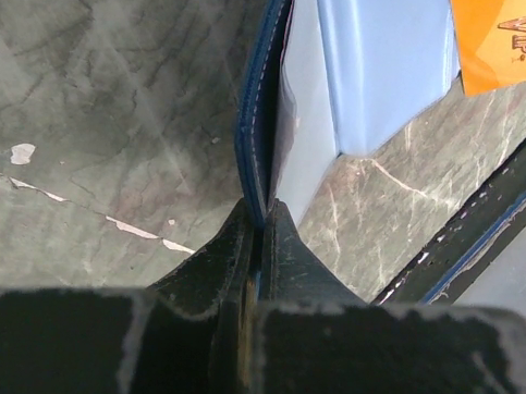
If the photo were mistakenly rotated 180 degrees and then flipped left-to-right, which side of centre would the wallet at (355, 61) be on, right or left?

right

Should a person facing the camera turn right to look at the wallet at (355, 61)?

no

